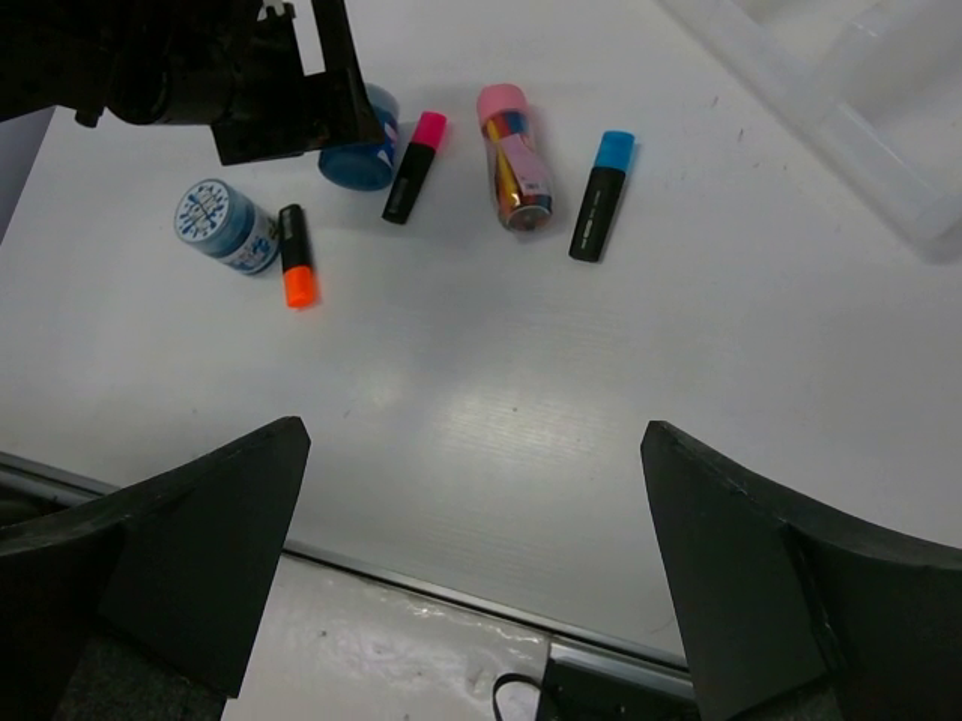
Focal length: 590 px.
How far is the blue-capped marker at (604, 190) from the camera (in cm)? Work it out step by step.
True size ≈ 10.7 cm
Endpoints: (584, 260), (621, 131)
Apparent size = sqrt((621 - 584)^2 + (260 - 131)^2) = 134 px
Depth = focal length * true size / apparent size = 590 * 10.7 / 134 = 47.1 cm
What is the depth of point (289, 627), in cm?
45.7
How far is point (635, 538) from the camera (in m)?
0.391
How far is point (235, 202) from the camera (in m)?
0.508
